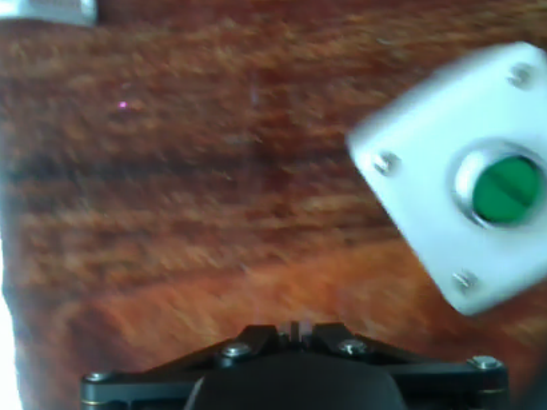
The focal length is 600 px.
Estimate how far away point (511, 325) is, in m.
0.289
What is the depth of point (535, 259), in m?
0.207
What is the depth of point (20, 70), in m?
0.275
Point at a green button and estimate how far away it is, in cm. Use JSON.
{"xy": [510, 183], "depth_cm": 19.2}
